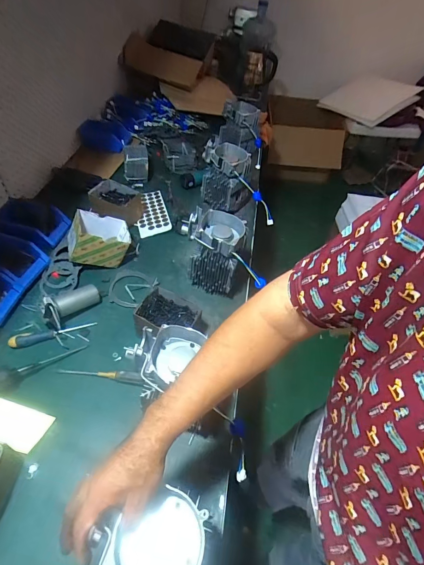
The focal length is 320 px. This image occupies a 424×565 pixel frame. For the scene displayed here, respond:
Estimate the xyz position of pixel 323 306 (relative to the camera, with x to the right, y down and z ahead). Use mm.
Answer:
(111, 24, 317)

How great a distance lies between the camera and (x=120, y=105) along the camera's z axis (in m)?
1.290

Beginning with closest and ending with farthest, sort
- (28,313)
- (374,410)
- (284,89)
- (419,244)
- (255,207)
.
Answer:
(419,244) < (374,410) < (28,313) < (255,207) < (284,89)

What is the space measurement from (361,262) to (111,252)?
710mm

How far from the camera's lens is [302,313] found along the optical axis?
35.1cm

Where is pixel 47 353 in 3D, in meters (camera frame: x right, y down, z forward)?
(-0.378, 0.162, 0.730)

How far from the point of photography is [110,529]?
15.50 inches

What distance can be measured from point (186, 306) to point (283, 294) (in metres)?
0.431

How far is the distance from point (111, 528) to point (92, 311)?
51.8 centimetres

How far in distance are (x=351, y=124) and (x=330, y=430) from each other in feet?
8.618

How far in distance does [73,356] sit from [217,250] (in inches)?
16.32

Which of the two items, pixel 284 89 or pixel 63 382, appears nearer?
pixel 63 382

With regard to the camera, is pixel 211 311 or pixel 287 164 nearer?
pixel 211 311

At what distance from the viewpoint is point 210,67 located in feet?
5.392

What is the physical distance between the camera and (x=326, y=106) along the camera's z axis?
7.303ft

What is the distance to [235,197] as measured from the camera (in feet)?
3.573

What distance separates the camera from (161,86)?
1423mm

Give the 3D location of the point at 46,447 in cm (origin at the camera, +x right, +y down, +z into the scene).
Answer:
(-31.9, 31.8, 61.3)

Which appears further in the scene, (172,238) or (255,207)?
(255,207)

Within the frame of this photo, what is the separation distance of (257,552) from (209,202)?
124.7 cm

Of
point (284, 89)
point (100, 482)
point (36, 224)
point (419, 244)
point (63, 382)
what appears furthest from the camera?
point (284, 89)

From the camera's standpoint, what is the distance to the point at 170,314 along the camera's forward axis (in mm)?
770

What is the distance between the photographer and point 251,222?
1.164m
